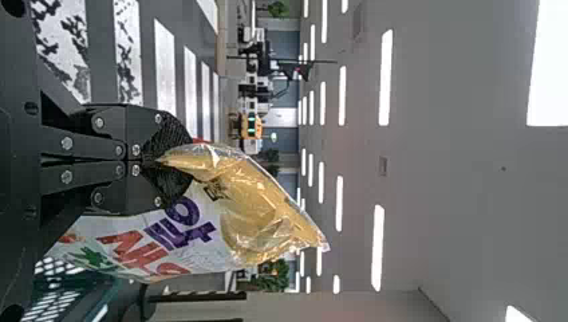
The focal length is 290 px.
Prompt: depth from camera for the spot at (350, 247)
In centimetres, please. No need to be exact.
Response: 569 centimetres.

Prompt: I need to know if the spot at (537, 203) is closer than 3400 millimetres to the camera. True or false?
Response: True.

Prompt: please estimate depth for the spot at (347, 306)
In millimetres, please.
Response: 2782 millimetres.

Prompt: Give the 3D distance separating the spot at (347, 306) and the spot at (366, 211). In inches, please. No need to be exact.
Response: 87 inches.

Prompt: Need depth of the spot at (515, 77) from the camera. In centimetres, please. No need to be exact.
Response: 189 centimetres.

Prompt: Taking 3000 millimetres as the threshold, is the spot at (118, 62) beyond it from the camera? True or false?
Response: False.

